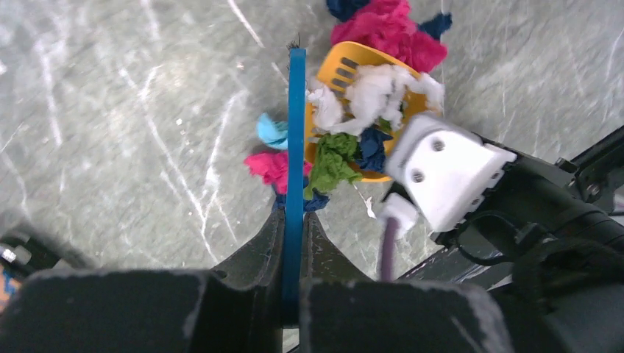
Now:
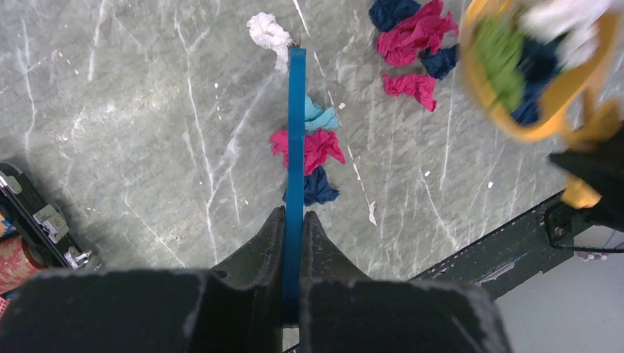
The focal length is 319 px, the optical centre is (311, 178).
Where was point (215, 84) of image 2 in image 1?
[178, 121]
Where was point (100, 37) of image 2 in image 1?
[55, 103]
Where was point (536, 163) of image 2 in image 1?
[560, 121]
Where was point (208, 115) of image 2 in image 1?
[179, 151]
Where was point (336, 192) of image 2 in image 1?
[325, 198]
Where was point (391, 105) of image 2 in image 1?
hidden
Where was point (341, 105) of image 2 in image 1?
hidden
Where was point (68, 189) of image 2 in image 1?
[74, 241]
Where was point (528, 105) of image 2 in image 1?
moved
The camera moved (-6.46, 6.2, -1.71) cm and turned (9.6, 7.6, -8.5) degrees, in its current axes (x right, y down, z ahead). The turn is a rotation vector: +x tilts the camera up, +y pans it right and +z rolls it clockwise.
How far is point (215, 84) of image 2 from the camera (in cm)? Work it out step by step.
Match in image 1: (178, 121)
Lens distortion: small
With the camera's turn undone = (178, 121) rotated by (-9.6, -7.6, 8.5) degrees = (135, 150)
Shift in x = 135 - 215 = -80 px
Pixels from centre = 135 - 311 = -176 px
Depth = (focal length * move right - pixels from centre * move ahead) / shift = (319 * (-6.46) - (-176) * (-1.71)) / (-80) = (-2060.74 - 300.96) / (-80) = -2361.7 / (-80) = 29.5 cm
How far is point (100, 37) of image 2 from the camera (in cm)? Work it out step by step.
Match in image 1: (55, 103)
Lens distortion: small
With the camera's turn undone = (55, 103) rotated by (-9.6, -7.6, 8.5) degrees = (1, 109)
Shift in x = 1 - 100 = -99 px
Pixels from centre = 1 - 311 = -310 px
Depth = (focal length * move right - pixels from centre * move ahead) / shift = (319 * (-6.46) - (-310) * (-1.71)) / (-99) = (-2060.74 - 530.1) / (-99) = -2590.84 / (-99) = 26.2 cm
